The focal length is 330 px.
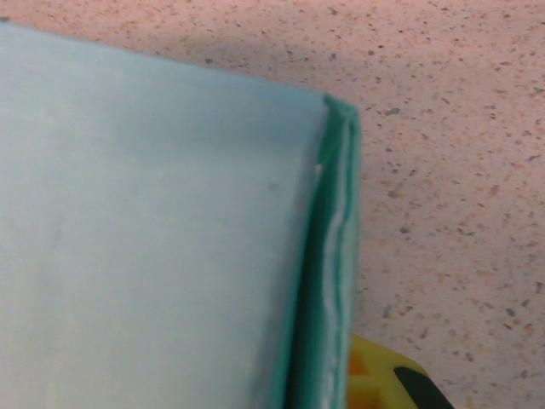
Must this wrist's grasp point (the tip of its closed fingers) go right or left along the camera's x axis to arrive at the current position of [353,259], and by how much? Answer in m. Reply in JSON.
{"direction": "right", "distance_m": 0.033}

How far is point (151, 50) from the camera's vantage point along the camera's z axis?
0.672 ft

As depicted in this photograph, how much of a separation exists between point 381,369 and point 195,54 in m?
0.19

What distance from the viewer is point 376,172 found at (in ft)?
0.52

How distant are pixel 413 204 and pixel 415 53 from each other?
0.279 feet

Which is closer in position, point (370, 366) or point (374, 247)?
point (370, 366)

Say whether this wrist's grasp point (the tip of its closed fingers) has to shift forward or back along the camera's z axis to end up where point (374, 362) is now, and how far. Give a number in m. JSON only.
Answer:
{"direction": "back", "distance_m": 0.027}

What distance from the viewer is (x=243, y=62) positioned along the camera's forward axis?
191mm

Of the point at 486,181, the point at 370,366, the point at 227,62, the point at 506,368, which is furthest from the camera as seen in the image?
the point at 227,62

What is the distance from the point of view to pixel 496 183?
5.82 inches

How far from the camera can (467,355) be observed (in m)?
0.13

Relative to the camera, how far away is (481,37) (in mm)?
172

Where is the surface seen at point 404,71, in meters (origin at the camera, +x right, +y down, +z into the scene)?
(0.069, -0.072, 0.173)

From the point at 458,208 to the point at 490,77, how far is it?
7.2cm

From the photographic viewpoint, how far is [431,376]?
12.9cm

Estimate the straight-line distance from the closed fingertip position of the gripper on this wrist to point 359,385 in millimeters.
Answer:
36

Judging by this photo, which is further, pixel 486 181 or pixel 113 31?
pixel 113 31

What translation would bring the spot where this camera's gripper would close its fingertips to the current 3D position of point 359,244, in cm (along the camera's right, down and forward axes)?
(3.7, -1.8, 5.6)

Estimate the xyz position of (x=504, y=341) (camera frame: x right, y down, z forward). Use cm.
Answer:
(9.0, 5.2, 12.9)

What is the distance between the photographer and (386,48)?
0.18m

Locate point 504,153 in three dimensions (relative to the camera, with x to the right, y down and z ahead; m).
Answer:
(0.106, -0.025, 0.152)

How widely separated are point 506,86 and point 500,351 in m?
0.12

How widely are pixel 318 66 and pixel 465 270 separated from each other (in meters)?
0.13

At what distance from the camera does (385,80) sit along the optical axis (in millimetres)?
173

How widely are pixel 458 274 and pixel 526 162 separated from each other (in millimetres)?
62

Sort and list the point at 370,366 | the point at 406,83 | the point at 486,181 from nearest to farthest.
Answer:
the point at 370,366
the point at 486,181
the point at 406,83

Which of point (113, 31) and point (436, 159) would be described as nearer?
point (436, 159)
